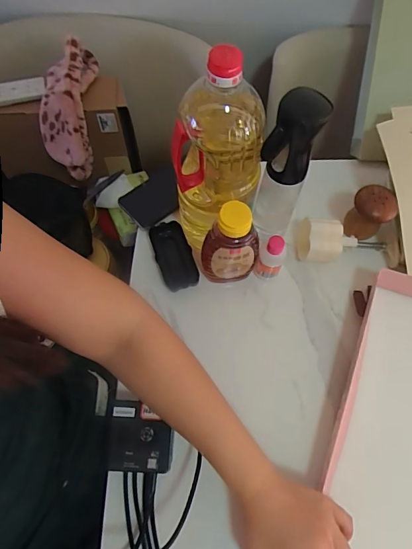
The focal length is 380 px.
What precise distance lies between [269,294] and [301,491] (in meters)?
0.257

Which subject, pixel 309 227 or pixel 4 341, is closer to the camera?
pixel 4 341

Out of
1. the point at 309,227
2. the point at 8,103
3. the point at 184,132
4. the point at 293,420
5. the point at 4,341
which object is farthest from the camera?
the point at 8,103

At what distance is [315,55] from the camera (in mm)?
711

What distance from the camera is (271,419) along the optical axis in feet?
1.646

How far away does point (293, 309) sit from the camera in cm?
55.0

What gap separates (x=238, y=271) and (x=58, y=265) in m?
0.268

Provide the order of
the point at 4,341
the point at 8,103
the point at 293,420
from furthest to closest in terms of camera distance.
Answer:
the point at 8,103, the point at 293,420, the point at 4,341

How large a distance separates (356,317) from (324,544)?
11.46 inches

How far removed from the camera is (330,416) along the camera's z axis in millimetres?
505

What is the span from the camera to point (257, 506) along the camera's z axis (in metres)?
0.387

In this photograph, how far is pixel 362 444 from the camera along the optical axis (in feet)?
1.746

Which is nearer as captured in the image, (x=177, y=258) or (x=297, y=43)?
(x=177, y=258)

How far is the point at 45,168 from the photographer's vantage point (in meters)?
0.694

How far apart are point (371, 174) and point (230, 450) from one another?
1.690ft

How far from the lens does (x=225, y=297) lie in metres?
0.571

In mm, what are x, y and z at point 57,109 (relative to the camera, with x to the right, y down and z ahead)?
(-250, -278, 634)

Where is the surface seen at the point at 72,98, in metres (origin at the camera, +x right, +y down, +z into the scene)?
(-0.223, -0.293, 0.629)

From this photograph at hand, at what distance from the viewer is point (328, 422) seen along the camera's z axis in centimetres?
50.1

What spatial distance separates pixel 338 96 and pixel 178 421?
71.1 centimetres

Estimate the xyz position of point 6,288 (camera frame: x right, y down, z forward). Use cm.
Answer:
(-15.8, 1.1, 29.8)

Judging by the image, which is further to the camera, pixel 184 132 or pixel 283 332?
pixel 283 332

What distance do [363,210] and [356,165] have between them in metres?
0.163
